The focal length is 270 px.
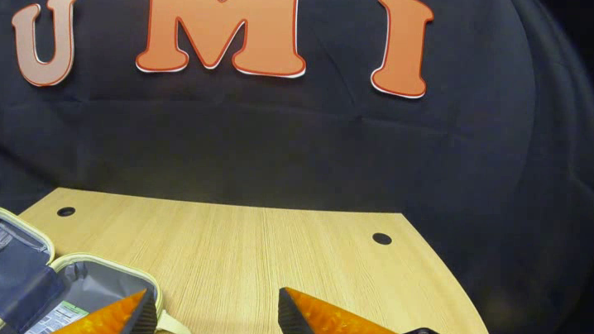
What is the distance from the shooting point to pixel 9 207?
1.572ft

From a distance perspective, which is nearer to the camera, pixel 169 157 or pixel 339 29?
pixel 339 29

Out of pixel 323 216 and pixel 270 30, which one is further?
pixel 323 216

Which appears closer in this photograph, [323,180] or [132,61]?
[132,61]

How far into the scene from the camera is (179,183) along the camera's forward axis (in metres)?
0.616

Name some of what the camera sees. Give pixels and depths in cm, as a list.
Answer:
- desk (258, 289): 42.1 cm
- suitcase (10, 280): 19.6 cm

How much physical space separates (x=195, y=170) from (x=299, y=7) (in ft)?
1.593

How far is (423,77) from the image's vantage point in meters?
0.544

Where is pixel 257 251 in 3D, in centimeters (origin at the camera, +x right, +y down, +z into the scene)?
(-7.5, 19.9, 52.3)

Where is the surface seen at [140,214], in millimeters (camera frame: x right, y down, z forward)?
(-380, 134, 559)

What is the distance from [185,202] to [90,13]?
1.993 feet

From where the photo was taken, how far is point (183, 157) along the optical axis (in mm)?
579

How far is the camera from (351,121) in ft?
1.911

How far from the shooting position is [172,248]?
47.5 centimetres

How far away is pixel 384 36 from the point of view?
49.1 centimetres

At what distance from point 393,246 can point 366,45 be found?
1.696 feet

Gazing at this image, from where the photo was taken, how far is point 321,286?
45.4cm

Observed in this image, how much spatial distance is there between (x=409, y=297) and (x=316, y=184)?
1.237 ft
